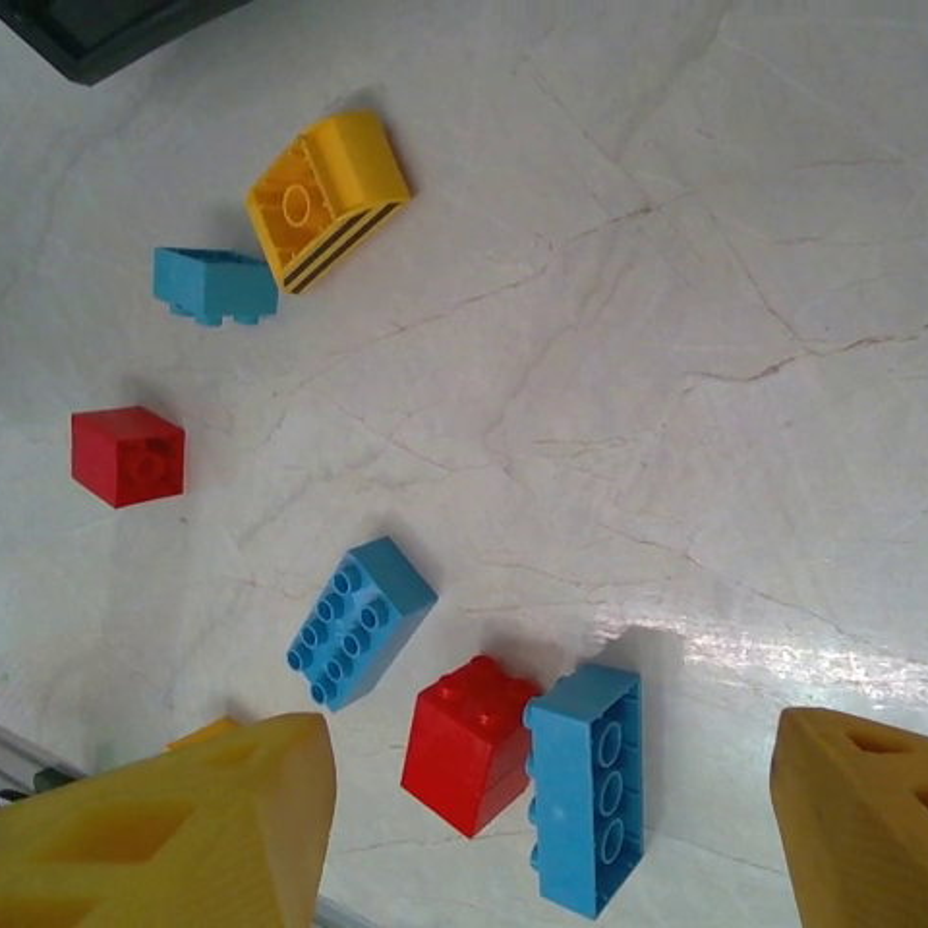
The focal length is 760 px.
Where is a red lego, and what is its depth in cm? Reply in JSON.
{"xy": [466, 753], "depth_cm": 23.3}
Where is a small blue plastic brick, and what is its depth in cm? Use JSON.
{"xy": [582, 725], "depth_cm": 20.5}
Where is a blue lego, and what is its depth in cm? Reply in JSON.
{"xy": [205, 285], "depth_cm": 26.5}
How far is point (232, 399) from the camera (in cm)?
31.9
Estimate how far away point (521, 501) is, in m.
0.24
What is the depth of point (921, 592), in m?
0.18
